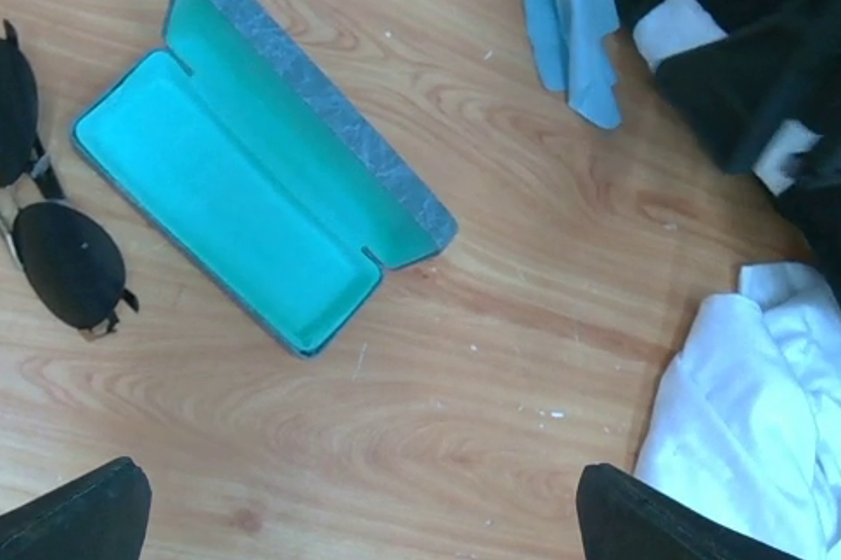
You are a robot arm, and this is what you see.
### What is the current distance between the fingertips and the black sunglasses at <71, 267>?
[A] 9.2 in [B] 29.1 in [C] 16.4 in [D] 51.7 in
A

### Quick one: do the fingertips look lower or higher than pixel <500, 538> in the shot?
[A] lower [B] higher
B

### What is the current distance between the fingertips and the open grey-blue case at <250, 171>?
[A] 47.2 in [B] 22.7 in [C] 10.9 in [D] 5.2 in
C

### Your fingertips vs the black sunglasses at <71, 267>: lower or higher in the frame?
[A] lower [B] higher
A

